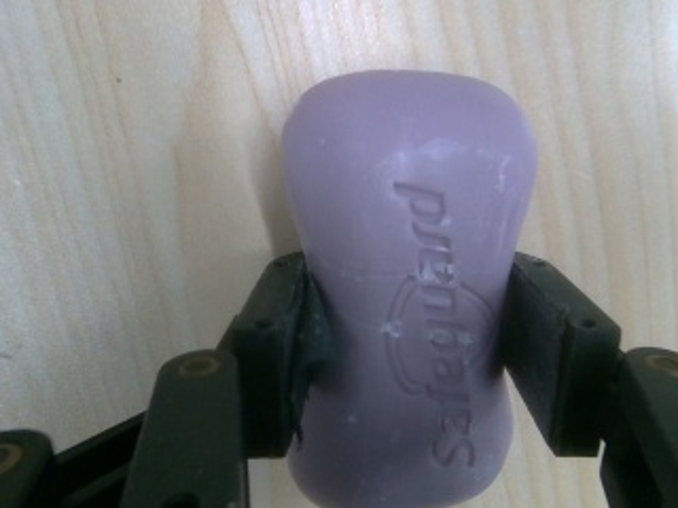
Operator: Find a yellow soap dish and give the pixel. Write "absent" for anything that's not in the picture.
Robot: absent
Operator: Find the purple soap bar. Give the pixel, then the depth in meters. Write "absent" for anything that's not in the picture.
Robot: x=409, y=263, 0.075m
